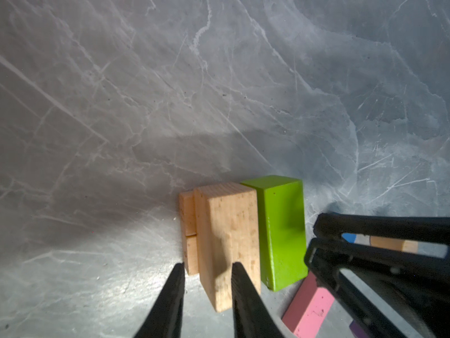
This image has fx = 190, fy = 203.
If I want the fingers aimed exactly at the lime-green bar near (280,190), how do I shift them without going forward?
right: 4.4 cm, up: 2.5 cm

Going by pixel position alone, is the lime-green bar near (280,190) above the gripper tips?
yes

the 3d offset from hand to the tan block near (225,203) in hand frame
right: 1.0 cm, up: 2.6 cm, forward: 1.9 cm

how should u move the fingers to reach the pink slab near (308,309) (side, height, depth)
right: 9.1 cm, down: 9.6 cm, forward: 3.5 cm

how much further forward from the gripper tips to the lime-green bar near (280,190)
3.2 cm

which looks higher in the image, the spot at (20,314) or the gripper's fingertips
the gripper's fingertips

